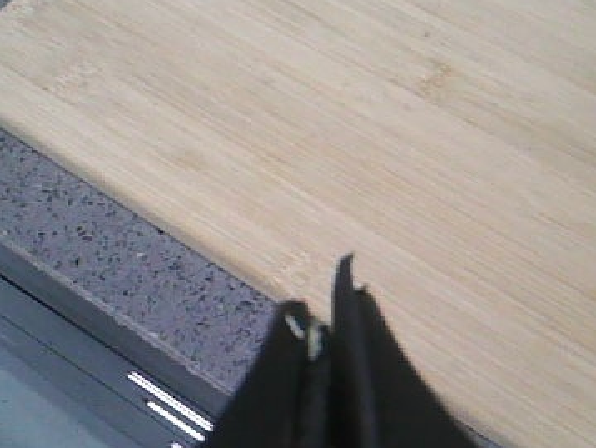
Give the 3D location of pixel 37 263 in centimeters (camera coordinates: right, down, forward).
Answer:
(-10.6, 1.6, 34.0)

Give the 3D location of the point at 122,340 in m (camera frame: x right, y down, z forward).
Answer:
(-0.072, 0.047, 0.346)

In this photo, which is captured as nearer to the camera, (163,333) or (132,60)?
(163,333)

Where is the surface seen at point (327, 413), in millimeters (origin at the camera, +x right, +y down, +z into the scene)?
(3, 21, 95)

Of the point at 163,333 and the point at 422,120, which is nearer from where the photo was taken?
the point at 163,333

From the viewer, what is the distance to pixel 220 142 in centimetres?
34.7

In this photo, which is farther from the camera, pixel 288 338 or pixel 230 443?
pixel 288 338

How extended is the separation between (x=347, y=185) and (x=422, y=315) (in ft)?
0.201

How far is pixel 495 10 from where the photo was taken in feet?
1.243

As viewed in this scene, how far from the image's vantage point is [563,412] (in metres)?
0.300

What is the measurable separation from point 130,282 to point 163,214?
30 mm

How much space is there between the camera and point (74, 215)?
1.144 ft

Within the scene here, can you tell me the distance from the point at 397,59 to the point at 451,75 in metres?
0.026

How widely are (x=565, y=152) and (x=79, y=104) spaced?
210mm

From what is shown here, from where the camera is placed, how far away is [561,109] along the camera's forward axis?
355 millimetres

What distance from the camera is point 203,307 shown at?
33.3cm

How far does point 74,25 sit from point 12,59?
0.031 m

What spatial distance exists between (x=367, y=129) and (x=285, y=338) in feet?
0.839

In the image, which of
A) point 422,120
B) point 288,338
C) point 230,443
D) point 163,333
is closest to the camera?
point 230,443

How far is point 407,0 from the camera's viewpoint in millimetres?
381

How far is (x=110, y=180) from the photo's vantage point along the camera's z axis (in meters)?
0.342

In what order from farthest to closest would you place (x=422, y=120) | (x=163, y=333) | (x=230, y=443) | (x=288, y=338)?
(x=422, y=120) > (x=163, y=333) > (x=288, y=338) > (x=230, y=443)

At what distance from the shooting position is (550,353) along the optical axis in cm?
30.8
